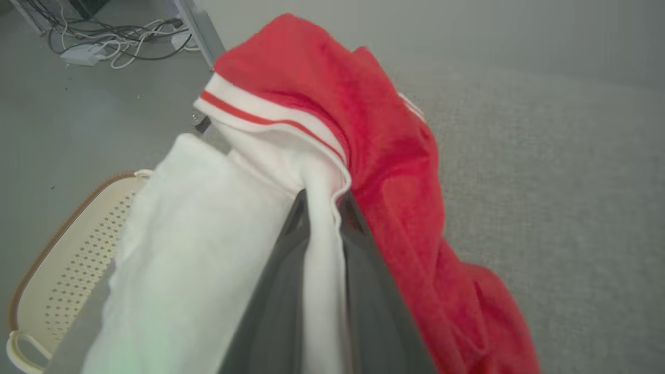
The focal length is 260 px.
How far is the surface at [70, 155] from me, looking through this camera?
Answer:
28.9in.
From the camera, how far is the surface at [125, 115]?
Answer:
30.6in.
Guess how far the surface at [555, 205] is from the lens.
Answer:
4.9in.
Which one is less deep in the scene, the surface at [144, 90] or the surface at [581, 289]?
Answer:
The surface at [581, 289].
